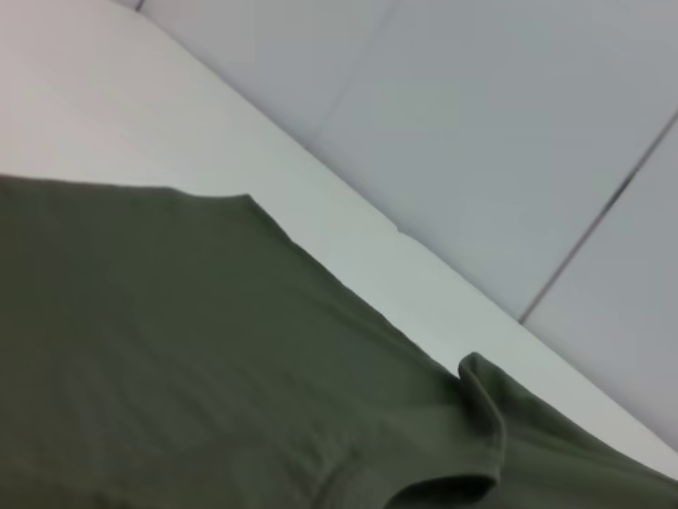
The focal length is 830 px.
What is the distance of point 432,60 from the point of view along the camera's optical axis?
40.11 inches

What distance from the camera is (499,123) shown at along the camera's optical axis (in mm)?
971

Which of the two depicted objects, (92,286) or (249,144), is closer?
(92,286)

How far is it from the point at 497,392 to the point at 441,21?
558 mm

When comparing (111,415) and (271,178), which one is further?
(271,178)

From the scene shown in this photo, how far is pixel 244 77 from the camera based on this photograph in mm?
1169

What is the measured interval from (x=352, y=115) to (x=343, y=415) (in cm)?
66.6

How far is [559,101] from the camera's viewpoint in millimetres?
934

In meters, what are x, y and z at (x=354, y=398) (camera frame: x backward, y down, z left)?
(-0.496, 0.086, -0.009)

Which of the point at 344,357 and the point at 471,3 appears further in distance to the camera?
the point at 471,3

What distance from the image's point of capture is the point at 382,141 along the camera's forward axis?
1051 millimetres

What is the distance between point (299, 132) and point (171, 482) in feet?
2.680

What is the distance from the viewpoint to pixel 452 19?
1.006 meters

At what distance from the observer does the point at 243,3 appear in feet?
3.848

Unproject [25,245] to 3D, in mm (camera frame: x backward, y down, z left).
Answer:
(-439, -5, 162)

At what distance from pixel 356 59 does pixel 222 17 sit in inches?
9.33

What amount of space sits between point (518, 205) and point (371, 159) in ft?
0.673

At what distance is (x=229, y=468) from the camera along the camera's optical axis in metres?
0.373

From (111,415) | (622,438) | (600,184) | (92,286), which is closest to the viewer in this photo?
(111,415)

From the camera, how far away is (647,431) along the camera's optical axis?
2.762 feet

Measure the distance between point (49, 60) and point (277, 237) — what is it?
28.9 centimetres

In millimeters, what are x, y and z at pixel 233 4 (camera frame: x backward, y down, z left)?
(-1182, -353, 148)

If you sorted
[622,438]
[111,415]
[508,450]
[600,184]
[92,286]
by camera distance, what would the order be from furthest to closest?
[600,184] → [622,438] → [508,450] → [92,286] → [111,415]
